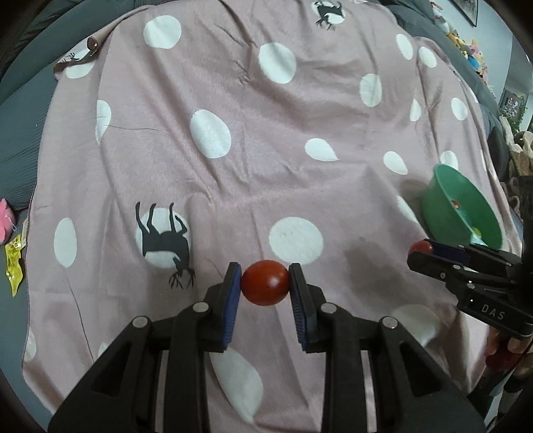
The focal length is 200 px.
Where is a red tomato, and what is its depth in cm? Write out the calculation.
Pixel: (265, 281)
Opposite edges: (264, 259), (264, 305)
Size in pixels = 305 - 259 = 46 px
Actual size ~ 2.6 cm
Distance = focal length * actual size / size in pixels = 200 * 2.6 / 46 = 11.3 cm
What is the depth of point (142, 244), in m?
0.20
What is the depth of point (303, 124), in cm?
32.5
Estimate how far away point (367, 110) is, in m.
0.33
